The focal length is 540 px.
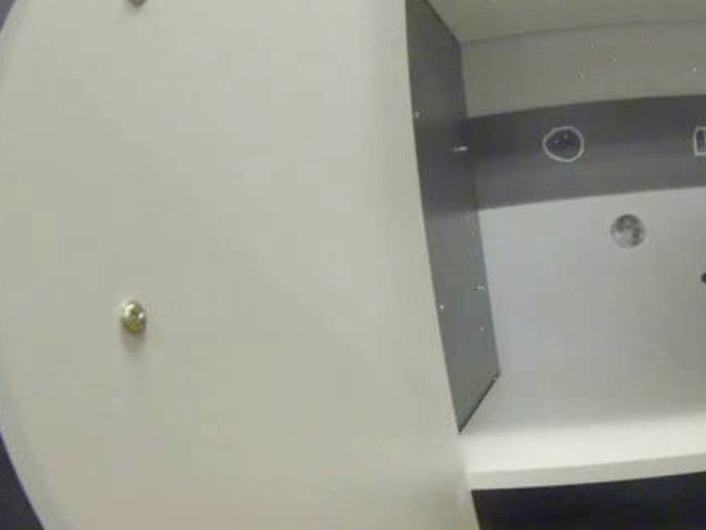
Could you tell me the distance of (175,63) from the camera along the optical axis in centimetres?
14.6

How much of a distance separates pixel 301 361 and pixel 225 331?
42mm

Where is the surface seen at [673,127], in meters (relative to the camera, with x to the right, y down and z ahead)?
(0.340, -0.191, 0.500)

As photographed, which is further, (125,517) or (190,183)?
(190,183)

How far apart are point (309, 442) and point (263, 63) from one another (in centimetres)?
15.8

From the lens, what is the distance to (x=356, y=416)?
0.216 m

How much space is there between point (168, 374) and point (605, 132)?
1.789 ft

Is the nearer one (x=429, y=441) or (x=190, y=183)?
(x=190, y=183)

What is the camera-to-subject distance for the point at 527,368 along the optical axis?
556 mm

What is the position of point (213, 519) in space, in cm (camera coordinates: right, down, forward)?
(-4.4, 7.5, 12.9)

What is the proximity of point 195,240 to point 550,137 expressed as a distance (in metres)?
0.495

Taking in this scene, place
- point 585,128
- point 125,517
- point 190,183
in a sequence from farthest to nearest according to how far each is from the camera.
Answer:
point 585,128
point 190,183
point 125,517

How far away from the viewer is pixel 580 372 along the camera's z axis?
0.499m

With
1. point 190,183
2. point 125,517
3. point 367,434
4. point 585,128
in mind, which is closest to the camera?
point 125,517

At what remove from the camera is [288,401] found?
6.96 inches

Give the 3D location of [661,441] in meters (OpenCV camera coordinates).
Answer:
(0.196, 0.130, 0.283)

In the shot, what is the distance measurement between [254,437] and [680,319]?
1.708 feet

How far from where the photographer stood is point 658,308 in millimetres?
509

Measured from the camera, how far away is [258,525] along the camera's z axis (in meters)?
0.144

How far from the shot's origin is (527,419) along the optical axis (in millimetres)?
388

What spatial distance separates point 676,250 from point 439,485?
1.356 ft

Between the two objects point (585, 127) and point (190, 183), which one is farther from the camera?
point (585, 127)

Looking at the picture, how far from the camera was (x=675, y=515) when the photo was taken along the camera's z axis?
0.444 metres
